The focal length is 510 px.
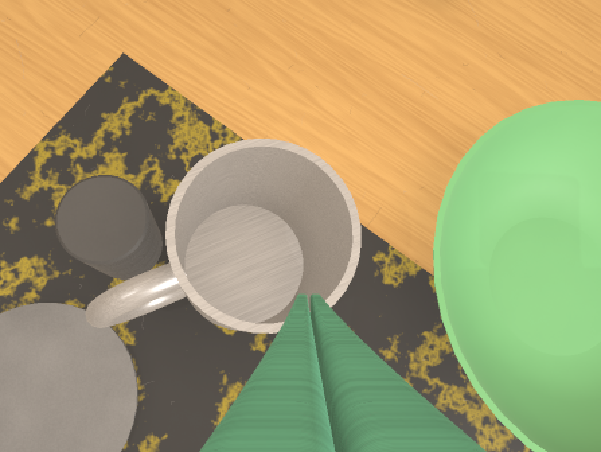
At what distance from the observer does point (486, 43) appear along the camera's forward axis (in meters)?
0.316

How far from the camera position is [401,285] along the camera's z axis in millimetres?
276

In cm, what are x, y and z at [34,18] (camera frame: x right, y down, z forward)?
(-14.7, -11.5, 26.7)

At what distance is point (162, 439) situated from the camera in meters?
0.241

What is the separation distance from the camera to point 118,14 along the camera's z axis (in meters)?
0.276

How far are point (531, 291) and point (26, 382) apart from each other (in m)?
0.256

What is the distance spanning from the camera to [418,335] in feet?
0.895

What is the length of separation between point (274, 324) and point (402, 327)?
123 mm

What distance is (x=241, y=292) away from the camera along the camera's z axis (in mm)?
256

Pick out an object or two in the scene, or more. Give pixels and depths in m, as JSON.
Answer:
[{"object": "coaster", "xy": [34, 406], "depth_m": 0.230}, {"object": "bowl", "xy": [580, 288], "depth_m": 0.290}, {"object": "cylinder", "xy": [109, 226], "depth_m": 0.188}, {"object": "mug", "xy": [248, 240], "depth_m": 0.261}]

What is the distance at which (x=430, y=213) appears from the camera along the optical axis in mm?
287

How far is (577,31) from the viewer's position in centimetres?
33.0

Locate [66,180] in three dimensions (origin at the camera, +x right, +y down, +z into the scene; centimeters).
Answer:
(-12.0, -2.3, 25.4)
